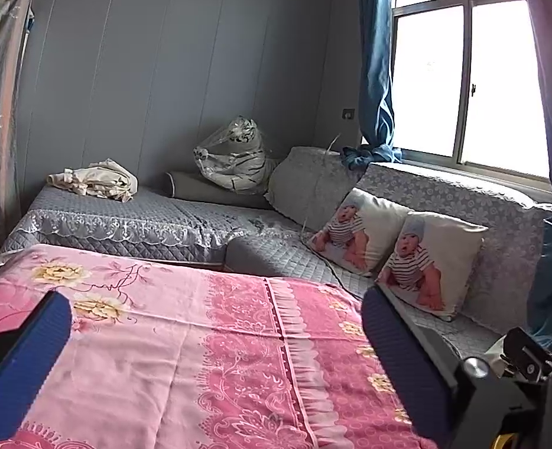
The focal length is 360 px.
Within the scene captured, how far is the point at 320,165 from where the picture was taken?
7.669ft

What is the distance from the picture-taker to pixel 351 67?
258.3 cm

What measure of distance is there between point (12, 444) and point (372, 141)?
220.1 centimetres

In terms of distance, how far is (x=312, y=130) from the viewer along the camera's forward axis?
116.83 inches

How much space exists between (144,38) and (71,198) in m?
1.286

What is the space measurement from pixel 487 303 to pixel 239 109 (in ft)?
6.981

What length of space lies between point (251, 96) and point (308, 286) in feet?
6.993

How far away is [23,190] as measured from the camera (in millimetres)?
1976

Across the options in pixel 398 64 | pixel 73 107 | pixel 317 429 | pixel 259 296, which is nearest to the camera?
pixel 317 429

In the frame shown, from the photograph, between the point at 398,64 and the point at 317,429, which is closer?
the point at 317,429

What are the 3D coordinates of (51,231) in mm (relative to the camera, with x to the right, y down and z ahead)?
(-935, 47, 1323)

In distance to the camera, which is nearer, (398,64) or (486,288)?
(486,288)

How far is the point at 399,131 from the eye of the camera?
2336mm

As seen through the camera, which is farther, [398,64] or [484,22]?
[398,64]

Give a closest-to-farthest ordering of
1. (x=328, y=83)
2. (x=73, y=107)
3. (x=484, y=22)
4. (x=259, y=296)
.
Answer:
(x=259, y=296) → (x=484, y=22) → (x=73, y=107) → (x=328, y=83)

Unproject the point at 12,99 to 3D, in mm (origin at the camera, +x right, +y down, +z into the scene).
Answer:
(-1427, -670, 1523)

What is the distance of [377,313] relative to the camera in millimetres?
117

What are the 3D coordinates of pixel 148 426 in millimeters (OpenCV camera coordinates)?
(-129, 227, 339)

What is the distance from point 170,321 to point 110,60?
2.158 meters

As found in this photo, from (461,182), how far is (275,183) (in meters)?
1.366

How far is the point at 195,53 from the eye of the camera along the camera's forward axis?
2342mm

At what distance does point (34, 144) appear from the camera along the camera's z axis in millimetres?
1961

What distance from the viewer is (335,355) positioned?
56.3 centimetres
